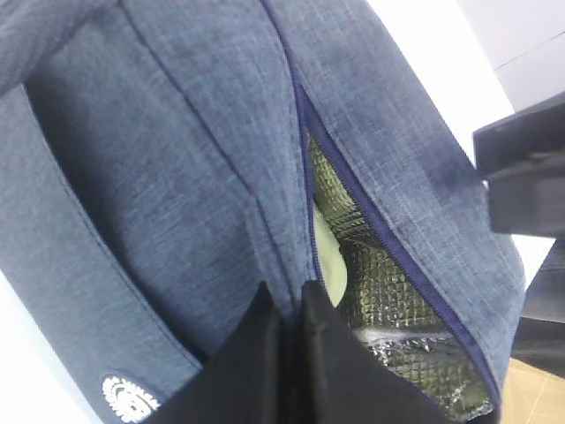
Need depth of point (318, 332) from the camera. approx. 8.8 cm
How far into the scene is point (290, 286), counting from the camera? approx. 9.9 cm
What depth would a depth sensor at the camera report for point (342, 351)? approx. 8.2 cm
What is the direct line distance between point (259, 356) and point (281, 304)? approx. 2.1 cm
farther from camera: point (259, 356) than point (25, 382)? no
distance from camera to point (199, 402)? approx. 6.6 cm
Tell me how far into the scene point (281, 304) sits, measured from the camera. approx. 10.0 cm
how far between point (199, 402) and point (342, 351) approx. 2.9 cm
